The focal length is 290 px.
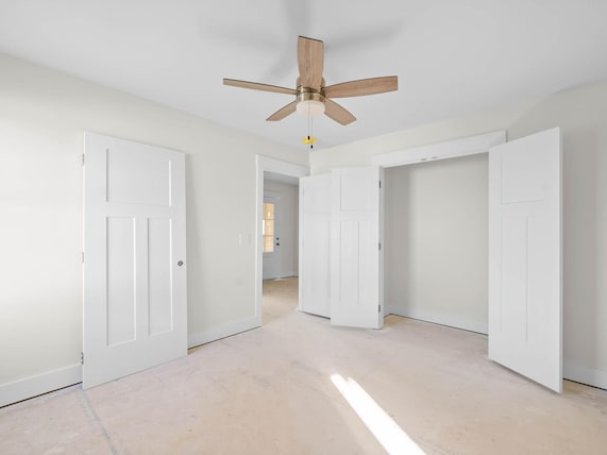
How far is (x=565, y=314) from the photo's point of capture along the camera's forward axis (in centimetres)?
237

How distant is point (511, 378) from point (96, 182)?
3713mm

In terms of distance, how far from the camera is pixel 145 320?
263 centimetres

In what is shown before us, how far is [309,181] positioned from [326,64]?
2155 mm

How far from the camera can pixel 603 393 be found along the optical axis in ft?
6.88

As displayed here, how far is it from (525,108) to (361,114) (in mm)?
1494

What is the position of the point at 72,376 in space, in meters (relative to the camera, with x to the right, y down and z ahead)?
(-1.78, 1.16, 2.32)

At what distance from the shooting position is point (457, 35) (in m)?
1.77

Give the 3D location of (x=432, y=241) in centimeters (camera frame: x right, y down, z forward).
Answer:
(169, 19, 373)

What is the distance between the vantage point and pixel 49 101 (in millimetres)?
2246

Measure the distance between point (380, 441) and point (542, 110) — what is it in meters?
2.96

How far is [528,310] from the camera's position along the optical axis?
229cm

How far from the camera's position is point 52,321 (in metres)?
2.25

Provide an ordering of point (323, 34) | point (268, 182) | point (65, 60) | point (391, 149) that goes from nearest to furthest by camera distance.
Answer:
point (323, 34), point (65, 60), point (391, 149), point (268, 182)

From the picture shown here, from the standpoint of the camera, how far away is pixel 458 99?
262cm

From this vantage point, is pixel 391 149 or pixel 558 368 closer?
pixel 558 368

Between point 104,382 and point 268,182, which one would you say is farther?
point 268,182

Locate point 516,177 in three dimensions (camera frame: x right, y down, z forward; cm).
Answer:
(180, -43, 239)

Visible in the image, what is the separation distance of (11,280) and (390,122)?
357 centimetres

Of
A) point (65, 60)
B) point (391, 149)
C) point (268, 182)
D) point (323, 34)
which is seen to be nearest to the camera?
point (323, 34)

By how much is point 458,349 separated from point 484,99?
7.97 ft

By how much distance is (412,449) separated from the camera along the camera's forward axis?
1604 millimetres
